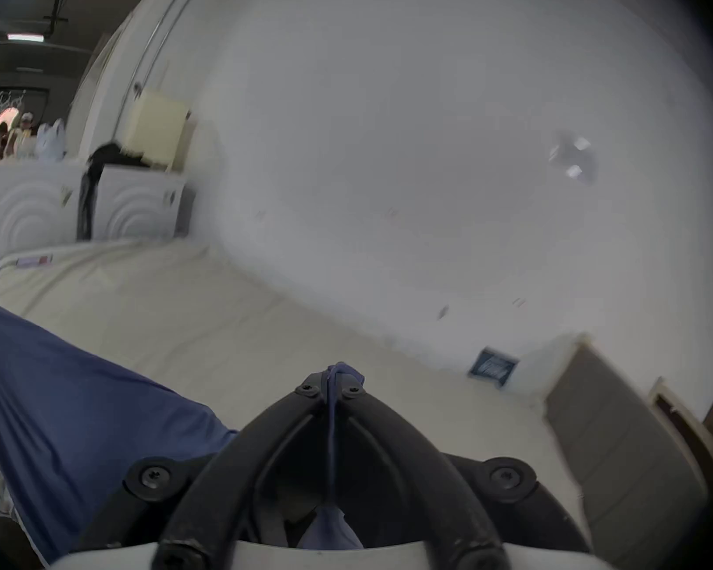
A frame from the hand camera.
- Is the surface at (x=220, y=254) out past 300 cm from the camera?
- No
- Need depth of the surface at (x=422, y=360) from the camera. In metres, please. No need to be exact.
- 0.90 m
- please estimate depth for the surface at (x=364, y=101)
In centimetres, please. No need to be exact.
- 92 cm
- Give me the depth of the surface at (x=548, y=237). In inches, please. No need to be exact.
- 31 in
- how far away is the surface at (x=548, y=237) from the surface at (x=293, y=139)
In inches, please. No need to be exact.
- 48 in
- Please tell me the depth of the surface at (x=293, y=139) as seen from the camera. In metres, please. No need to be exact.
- 1.06 m
